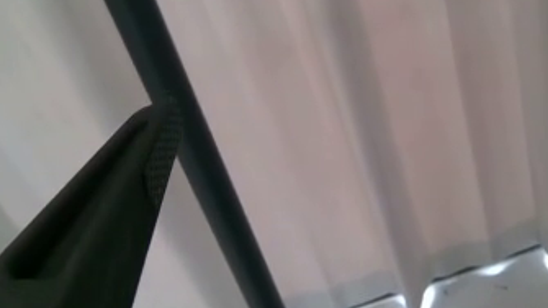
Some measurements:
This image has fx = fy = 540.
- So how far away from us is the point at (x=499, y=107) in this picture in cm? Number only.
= 107.0
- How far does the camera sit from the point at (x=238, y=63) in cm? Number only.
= 100.5
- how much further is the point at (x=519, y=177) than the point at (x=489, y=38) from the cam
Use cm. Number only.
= 17.8
